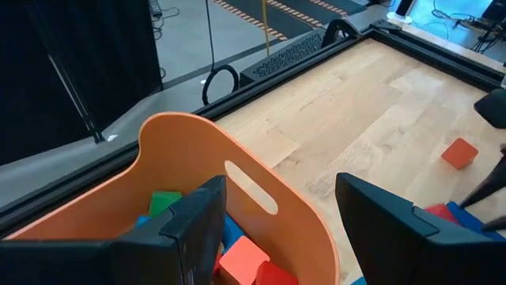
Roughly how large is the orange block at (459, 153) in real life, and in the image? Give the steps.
Physical span ≈ 3.8 cm
Opposite edges: (451, 165), (468, 143)
Span in the image = √((468 − 451)² + (165 − 143)²) = 28 px
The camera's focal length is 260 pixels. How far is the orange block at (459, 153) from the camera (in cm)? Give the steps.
Distance = focal length × physical span ÷ span in the image = 260 × 3.8 ÷ 28 = 35.3 cm
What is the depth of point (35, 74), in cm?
102.2
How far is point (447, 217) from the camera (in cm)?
29.3
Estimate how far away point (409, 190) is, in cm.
33.6
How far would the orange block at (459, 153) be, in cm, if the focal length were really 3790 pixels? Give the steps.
Distance = focal length × physical span ÷ span in the image = 3790 × 3.8 ÷ 28 = 514.4 cm
